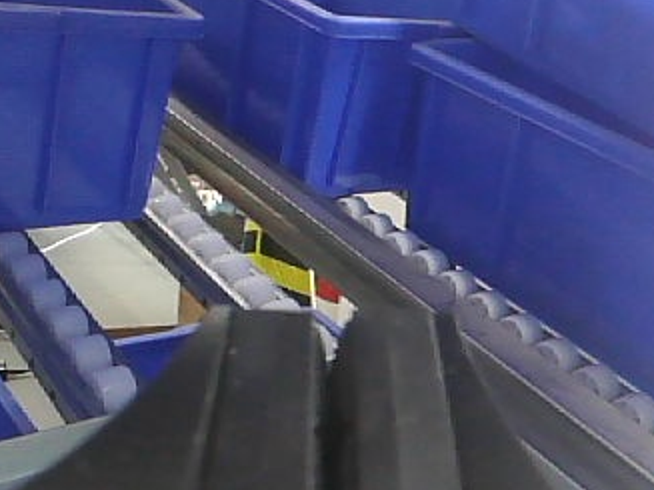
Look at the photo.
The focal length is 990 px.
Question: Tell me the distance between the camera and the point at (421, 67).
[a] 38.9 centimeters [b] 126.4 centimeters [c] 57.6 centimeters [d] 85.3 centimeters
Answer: [d]

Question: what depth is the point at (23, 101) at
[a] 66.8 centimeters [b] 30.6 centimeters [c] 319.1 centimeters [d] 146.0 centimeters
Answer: [a]

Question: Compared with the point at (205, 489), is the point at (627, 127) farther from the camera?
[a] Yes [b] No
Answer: [a]

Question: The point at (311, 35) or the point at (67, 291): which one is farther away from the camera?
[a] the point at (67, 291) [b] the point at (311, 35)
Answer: [b]

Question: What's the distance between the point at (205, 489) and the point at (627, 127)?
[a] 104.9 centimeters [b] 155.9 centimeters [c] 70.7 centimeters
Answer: [c]

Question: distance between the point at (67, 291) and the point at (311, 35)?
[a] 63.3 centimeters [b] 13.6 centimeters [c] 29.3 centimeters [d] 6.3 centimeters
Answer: [c]

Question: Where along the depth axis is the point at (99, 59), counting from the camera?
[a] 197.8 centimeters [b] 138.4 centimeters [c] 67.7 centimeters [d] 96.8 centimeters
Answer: [c]

